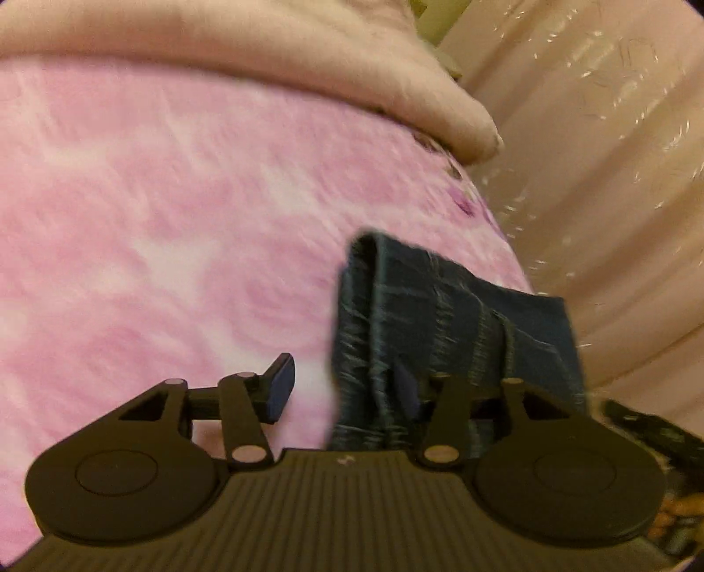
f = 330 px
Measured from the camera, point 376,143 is 15.8 inches away.
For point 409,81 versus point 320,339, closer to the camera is point 320,339.
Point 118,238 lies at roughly 7.2 inches from the camera.
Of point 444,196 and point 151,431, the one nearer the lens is point 151,431.
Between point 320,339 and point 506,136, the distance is 43.8 inches.
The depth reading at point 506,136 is 38.9 inches.
